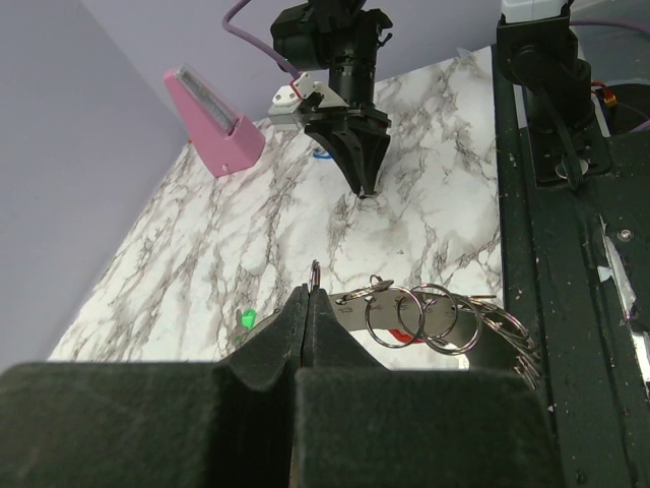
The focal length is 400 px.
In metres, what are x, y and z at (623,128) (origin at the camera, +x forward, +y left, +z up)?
(0.434, -0.326, 0.132)

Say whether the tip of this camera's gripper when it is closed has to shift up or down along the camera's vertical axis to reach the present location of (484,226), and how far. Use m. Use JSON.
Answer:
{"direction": "up", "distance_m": 0.043}

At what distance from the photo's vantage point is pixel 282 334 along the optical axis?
0.098 meters

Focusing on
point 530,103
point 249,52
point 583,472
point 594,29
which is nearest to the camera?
point 583,472

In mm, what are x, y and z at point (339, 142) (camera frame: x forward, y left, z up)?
(490, -15, 130)

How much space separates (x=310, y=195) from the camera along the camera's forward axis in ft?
2.001

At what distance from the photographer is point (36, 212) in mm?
678

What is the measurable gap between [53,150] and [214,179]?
287 mm

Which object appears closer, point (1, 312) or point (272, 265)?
point (272, 265)

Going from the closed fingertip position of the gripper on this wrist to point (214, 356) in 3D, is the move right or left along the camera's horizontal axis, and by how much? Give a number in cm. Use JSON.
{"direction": "left", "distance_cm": 13.3}

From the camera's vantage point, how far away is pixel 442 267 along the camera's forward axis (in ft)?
1.386

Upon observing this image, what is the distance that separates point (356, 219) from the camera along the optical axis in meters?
0.531

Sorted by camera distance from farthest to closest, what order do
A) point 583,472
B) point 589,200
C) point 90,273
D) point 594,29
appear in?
1. point 90,273
2. point 594,29
3. point 589,200
4. point 583,472

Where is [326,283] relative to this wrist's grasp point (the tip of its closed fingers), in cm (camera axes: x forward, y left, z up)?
(33.5, -0.5, -2.3)

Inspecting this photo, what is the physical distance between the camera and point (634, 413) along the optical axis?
0.901 feet

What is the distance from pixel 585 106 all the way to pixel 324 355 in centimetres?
47.2

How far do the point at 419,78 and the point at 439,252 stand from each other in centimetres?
38.9

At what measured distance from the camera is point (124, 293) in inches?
26.76

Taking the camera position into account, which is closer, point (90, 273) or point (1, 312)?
point (1, 312)

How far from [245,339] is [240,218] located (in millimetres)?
246

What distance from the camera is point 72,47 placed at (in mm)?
765

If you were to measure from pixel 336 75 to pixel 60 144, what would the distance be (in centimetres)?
57.0

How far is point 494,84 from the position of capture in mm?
581

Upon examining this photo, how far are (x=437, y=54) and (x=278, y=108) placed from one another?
1.481 feet

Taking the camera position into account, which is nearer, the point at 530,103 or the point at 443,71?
the point at 530,103

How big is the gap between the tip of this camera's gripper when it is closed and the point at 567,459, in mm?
253

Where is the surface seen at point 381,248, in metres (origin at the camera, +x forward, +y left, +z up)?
(0.478, -0.064, 0.000)
